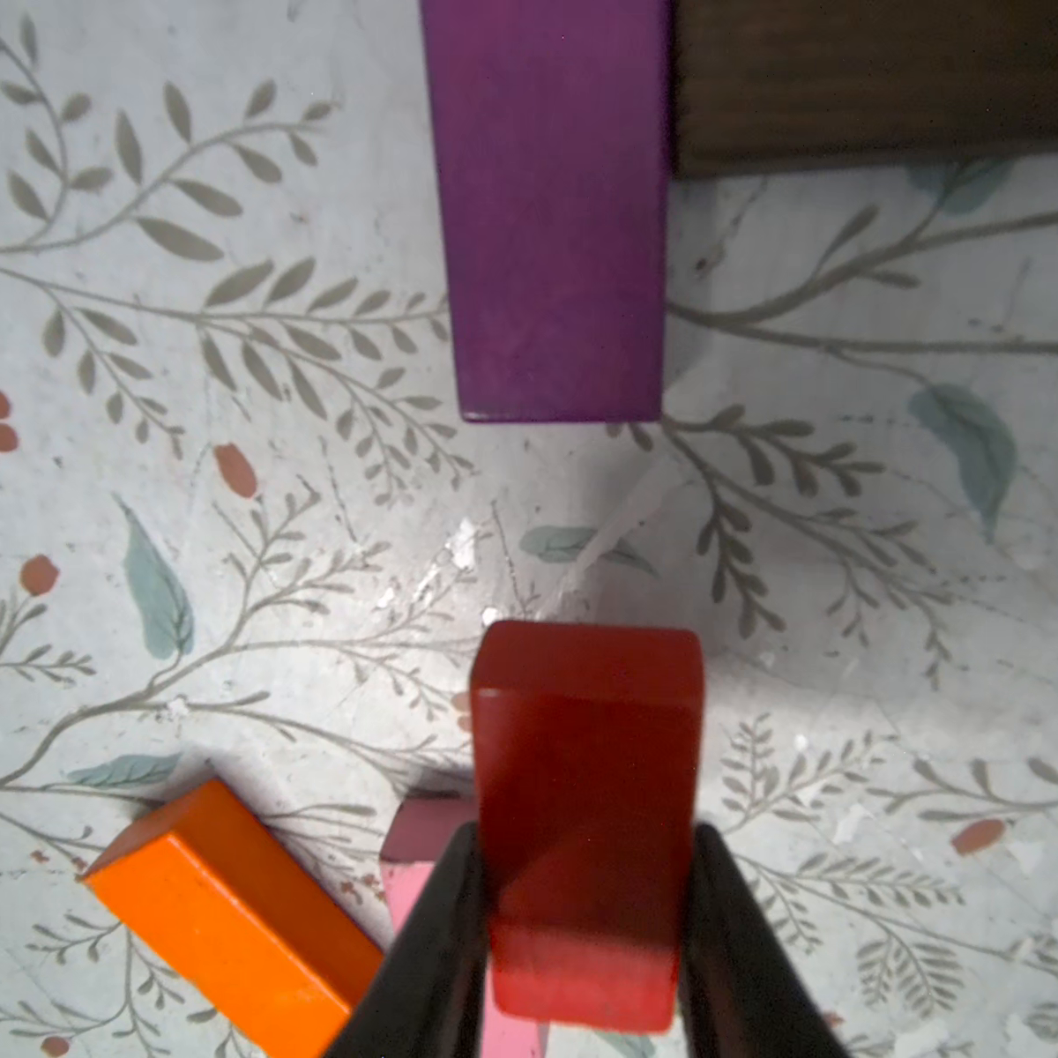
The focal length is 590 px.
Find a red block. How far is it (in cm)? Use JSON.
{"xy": [586, 696], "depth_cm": 7.0}
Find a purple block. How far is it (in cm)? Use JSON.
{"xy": [545, 71], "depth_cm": 6.9}
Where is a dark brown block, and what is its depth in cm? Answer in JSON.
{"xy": [804, 82], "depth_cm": 6.7}
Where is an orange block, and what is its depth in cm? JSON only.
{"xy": [198, 879], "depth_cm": 11.9}
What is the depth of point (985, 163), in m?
0.081
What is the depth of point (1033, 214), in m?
0.083
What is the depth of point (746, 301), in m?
0.089
